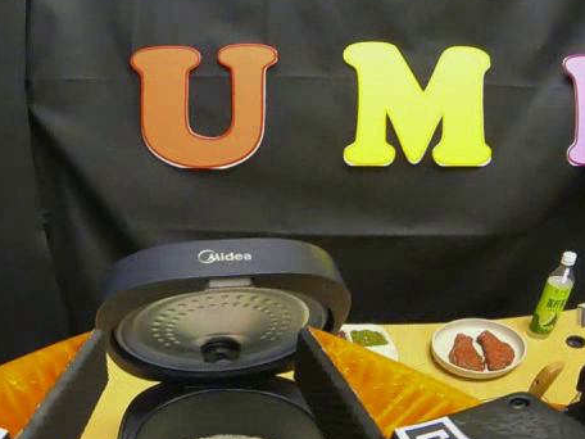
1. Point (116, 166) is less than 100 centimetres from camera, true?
Yes
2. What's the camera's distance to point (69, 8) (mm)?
Close to 697 millimetres.
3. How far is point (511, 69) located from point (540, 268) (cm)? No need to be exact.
Somewhere around 50 centimetres.
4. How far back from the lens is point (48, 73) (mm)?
730 millimetres from the camera.
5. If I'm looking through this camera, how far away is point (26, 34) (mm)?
Estimated at 690 millimetres.
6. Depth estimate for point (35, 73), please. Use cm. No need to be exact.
Approximately 72 centimetres.
